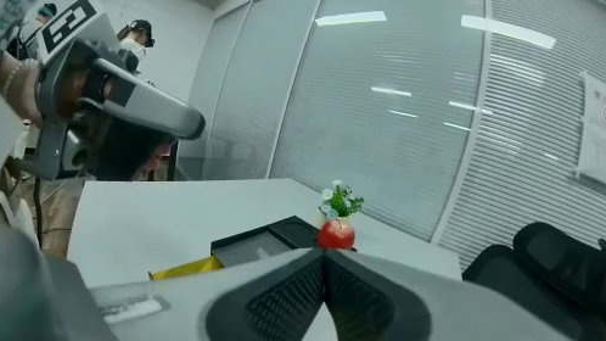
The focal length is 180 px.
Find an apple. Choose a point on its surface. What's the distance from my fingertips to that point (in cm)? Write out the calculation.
Where the fingertips would meet: at (315, 245), depth ≈ 10.7 cm
Apple: at (337, 234), depth ≈ 36.0 cm
Forward = object depth - fingertip depth = 36.0 - 10.7 = 25.3 cm
Right of the fingertips ≈ 2.9 cm
Down from the fingertips ≈ 10.1 cm
Distance = √(forward² + right² + down²) = √(25.3² + 2.9² + 10.1²) = 27.4 cm
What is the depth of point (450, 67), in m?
0.733
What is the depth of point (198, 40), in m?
2.250
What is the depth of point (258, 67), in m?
1.482
